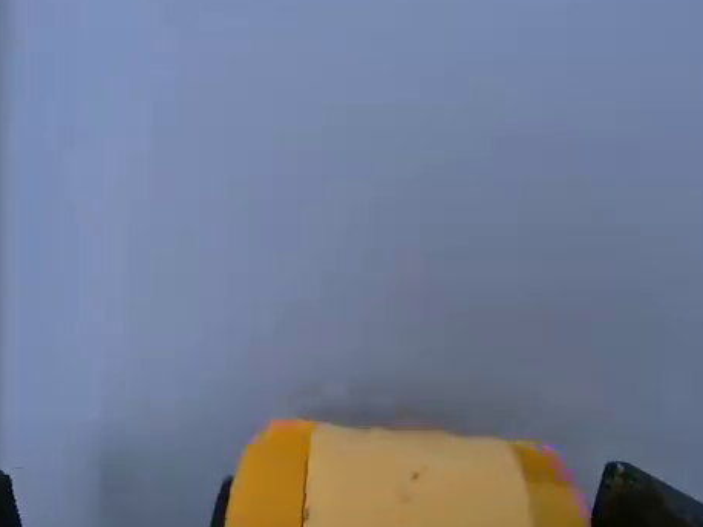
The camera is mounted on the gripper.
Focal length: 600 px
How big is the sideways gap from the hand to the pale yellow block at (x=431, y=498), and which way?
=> 1.7 cm to the right
